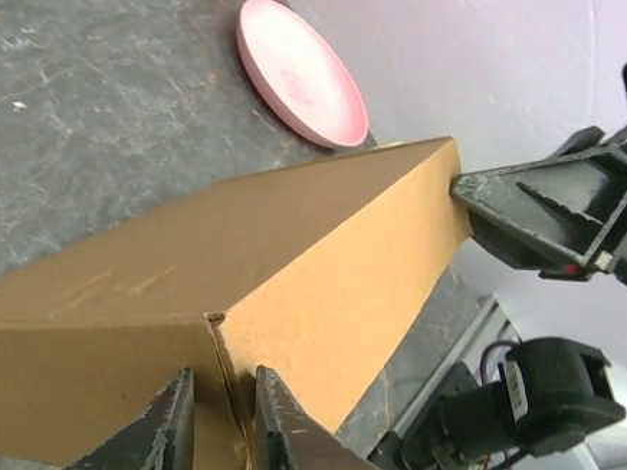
Looking at the image, how far left or right of the fingertips is the box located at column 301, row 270, in cm?
right by 2.3cm
Determine if the end effector, advanced 8cm along its pointing direction, would still be short of the box. True or false?
false
